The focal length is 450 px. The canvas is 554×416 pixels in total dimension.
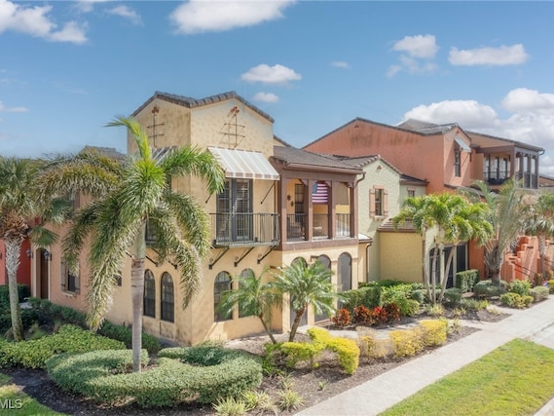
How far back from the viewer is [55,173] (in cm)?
1275

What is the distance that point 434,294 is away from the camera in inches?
931

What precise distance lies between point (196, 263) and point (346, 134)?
990 inches

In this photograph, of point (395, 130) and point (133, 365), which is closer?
point (133, 365)

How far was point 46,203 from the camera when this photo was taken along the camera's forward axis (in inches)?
593

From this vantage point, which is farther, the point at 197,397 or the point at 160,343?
the point at 160,343

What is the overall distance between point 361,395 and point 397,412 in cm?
150

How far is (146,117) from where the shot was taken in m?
19.0

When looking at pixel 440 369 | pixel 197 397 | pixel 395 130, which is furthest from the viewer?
pixel 395 130

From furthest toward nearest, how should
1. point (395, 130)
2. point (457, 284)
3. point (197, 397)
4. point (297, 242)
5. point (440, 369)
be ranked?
point (395, 130) → point (457, 284) → point (297, 242) → point (440, 369) → point (197, 397)

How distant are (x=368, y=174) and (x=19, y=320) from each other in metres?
19.1

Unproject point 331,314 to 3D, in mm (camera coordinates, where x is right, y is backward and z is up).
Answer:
(1818, -15046, -3544)

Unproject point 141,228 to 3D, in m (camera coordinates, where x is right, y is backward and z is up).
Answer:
(-3.82, -12.58, -0.58)

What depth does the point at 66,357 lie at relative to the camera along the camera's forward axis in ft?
44.5

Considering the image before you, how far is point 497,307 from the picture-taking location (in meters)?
25.6

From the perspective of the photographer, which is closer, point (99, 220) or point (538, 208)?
point (99, 220)

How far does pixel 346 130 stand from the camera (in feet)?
116

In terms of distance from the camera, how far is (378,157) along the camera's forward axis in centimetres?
2696

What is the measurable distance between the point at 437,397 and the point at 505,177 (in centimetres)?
2992

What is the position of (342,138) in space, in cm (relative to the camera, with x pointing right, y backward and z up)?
(514, -3556, 546)

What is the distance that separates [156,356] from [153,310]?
10.4ft

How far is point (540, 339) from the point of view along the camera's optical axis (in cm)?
1964

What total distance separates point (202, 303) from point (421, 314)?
11.8 meters
